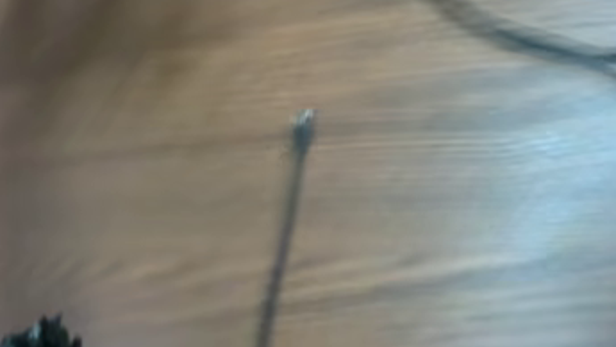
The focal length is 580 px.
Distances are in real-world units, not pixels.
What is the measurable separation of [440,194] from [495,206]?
0.114 feet

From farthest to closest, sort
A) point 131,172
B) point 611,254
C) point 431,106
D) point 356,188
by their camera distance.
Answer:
point 131,172 → point 356,188 → point 431,106 → point 611,254

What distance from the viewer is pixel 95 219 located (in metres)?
0.510

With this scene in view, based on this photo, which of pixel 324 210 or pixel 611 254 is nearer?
pixel 611 254

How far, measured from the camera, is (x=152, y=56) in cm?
48.1

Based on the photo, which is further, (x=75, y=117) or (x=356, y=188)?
(x=75, y=117)

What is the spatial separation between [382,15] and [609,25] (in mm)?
140

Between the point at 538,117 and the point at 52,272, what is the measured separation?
1.415ft

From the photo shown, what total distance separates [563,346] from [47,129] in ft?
1.517

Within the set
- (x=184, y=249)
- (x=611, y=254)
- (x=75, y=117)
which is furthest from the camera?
(x=75, y=117)

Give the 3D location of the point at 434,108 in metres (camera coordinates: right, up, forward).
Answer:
(0.079, 0.041, 0.353)

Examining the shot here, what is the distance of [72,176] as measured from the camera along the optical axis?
20.78 inches

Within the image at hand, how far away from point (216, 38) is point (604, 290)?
0.318 m

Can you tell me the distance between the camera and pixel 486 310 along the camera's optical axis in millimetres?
335

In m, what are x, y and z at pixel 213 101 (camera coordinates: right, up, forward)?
(-0.070, 0.055, 0.447)

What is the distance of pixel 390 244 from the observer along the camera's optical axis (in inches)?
14.52

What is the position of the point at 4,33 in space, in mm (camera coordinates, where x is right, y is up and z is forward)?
(-292, 137, 585)

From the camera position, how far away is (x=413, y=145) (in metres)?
0.361

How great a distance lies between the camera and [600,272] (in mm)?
303

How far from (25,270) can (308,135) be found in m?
0.319

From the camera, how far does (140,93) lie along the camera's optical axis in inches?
19.16

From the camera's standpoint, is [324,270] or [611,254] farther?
[324,270]

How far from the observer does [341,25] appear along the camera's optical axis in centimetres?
39.0
